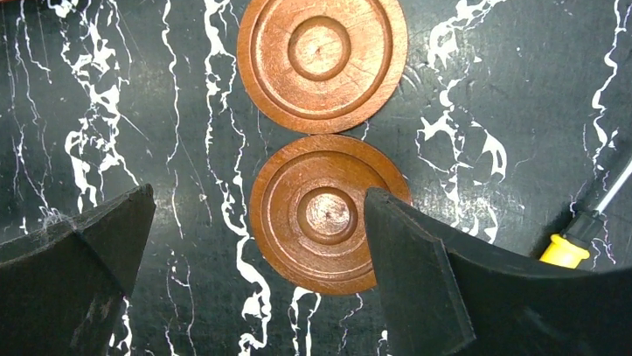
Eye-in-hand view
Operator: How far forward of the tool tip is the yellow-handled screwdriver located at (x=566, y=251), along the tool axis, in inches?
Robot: About 0.3 in
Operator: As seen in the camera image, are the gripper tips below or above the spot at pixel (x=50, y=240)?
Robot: Above
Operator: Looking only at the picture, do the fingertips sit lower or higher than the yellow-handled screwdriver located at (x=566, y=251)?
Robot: Higher
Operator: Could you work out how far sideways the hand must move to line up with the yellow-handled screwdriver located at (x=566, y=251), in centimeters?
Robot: Right: 17.2 cm
